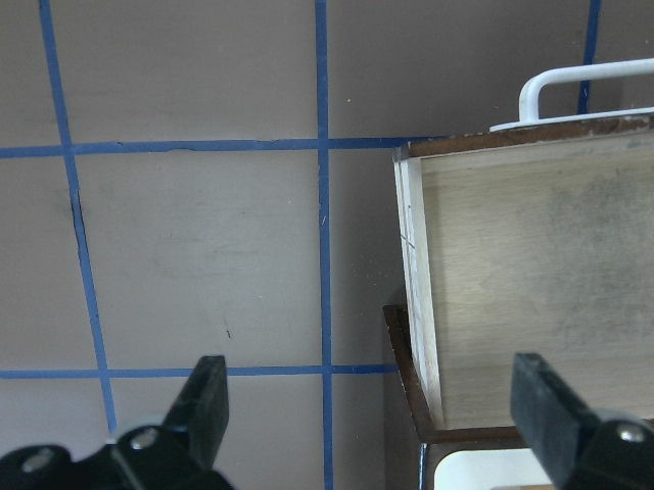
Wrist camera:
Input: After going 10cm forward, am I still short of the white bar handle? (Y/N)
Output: Y
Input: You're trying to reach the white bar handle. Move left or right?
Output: right
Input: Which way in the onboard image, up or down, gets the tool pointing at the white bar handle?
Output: up
